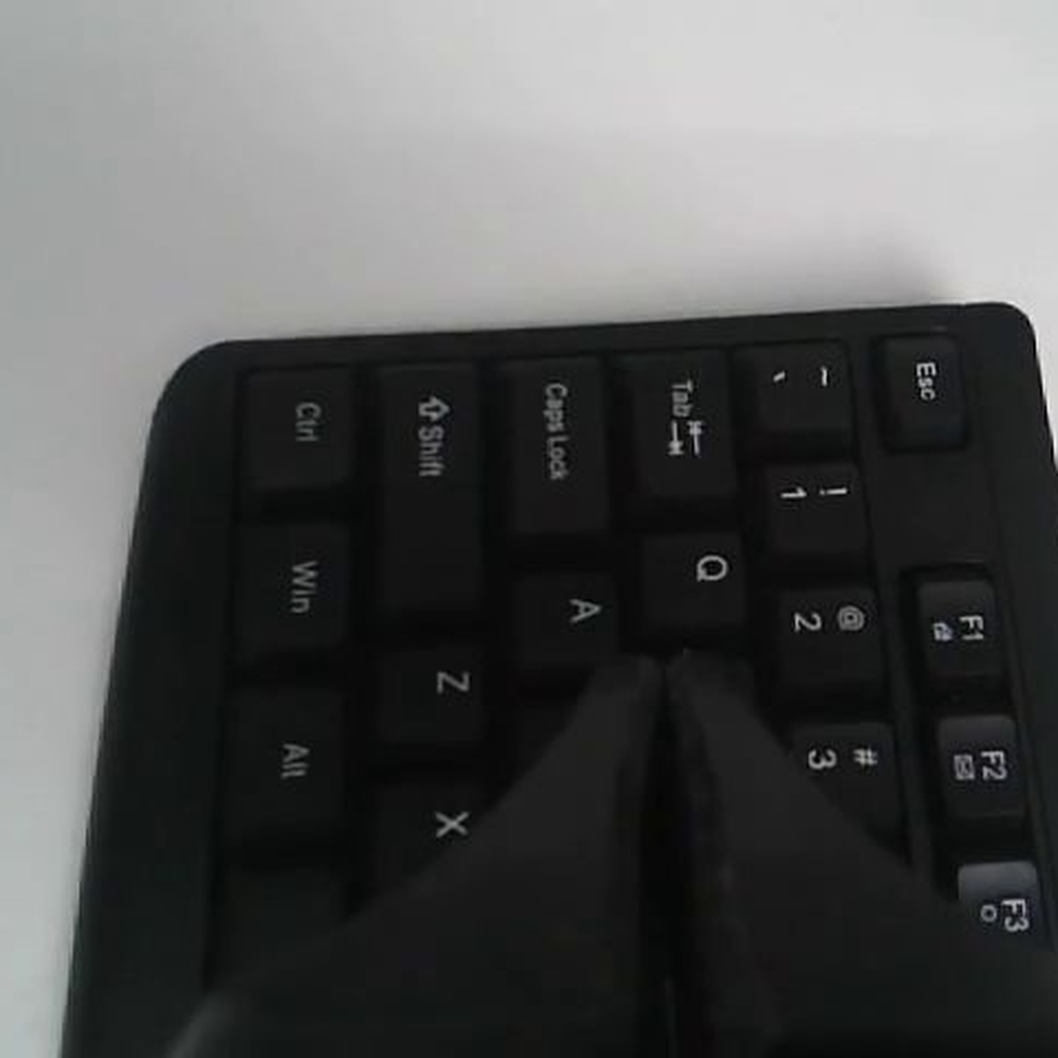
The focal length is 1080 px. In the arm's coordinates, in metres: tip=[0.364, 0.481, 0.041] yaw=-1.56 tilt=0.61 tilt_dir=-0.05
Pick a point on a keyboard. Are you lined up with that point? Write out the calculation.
Keyboard: at (400, 534)
Where the gripper would land if lowered straight down: (636, 782)
Offset right in the picture: about -0.036 m
Offset up in the picture: about 0.034 m
Picture right, in the arm's axes = (cos(yaw), sin(yaw)) = (cos(-1.56), sin(-1.56)) = (0.011, -1.000)
Picture up, in the arm's axes = (-sin(yaw), cos(yaw)) = (1.000, 0.011)
Move = offset right * picture right + offset up * picture up = -0.036 * (0.011, -1.000) + 0.034 * (1.000, 0.011) = (0.034, 0.036) m
Target = tip + move = (0.364, 0.481) + (0.034, 0.036) = (0.398, 0.517) m
Distance to move = sqrt(0.034^2 + 0.036^2) = 0.050 m
Lined up (within 0.02 m)? 0.050 >= 0.02, so no
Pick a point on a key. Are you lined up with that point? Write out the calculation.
Key: at (430, 461)
Where the gripper would land if lowered straight down: (636, 782)
Offset right in the picture: about -0.033 m
Offset up in the picture: about 0.045 m
Picture right, in the arm's axes = (cos(yaw), sin(yaw)) = (cos(-1.56), sin(-1.56)) = (0.011, -1.000)
Picture up, in the arm's axes = (-sin(yaw), cos(yaw)) = (1.000, 0.011)
Move = offset right * picture right + offset up * picture up = -0.033 * (0.011, -1.000) + 0.045 * (1.000, 0.011) = (0.045, 0.033) m
Target = tip + move = (0.364, 0.481) + (0.045, 0.033) = (0.409, 0.514) m
Distance to move = sqrt(0.045^2 + 0.033^2) = 0.056 m
Lined up (within 0.02 m)? 0.056 >= 0.02, so no
